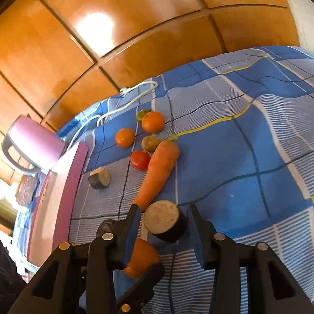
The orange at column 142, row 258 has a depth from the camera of 0.099 m.
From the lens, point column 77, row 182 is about 0.276 m away.
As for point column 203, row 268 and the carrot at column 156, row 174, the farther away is the carrot at column 156, row 174.
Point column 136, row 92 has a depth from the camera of 0.405 m.
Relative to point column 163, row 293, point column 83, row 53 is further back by 0.279 m.
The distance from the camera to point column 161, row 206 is 0.129 m.
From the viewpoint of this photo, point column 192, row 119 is 0.229 m away.
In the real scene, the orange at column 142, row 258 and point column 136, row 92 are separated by 0.413 m, point to point.
